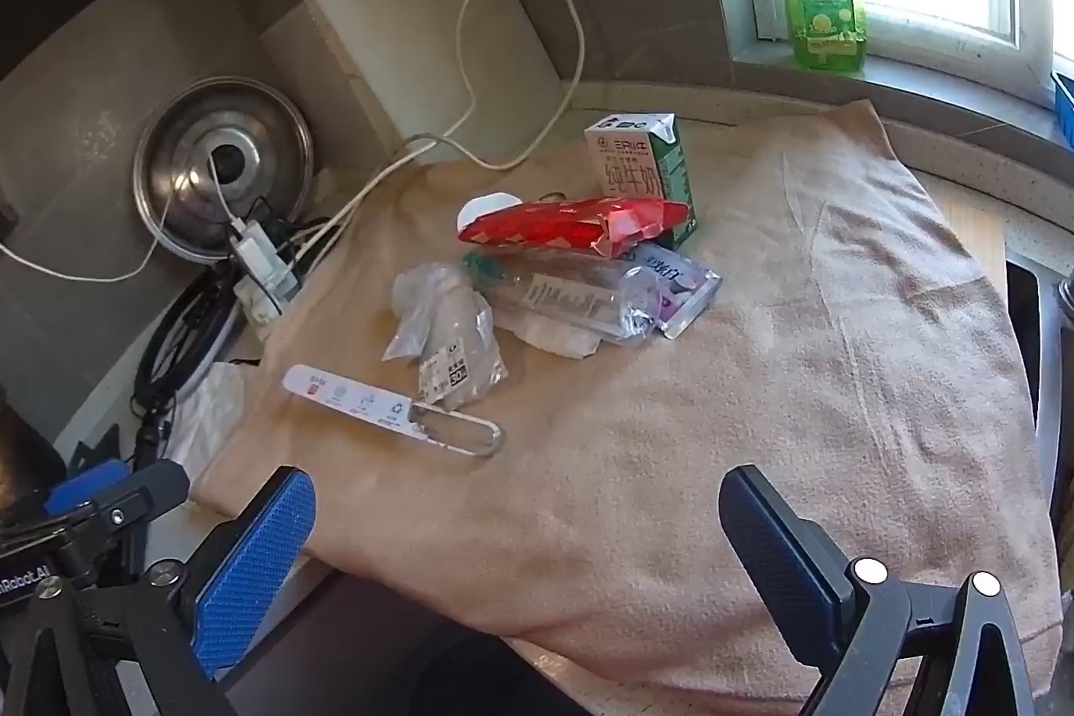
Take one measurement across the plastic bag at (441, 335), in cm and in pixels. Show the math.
True span ≈ 8.5 cm
Endpoints: (385, 350), (492, 322)
Span in pixels = √((492 - 385)² + (350 - 322)²) = 111 px
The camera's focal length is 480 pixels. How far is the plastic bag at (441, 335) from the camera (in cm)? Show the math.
Distance = focal length · true span / span in pixels = 480 · 8.5 / 111 = 36.8 cm
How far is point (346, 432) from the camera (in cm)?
35.8
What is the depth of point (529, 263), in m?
0.405
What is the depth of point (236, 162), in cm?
59.7
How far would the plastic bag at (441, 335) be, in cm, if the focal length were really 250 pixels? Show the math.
Distance = focal length · true span / span in pixels = 250 · 8.5 / 111 = 19.1 cm
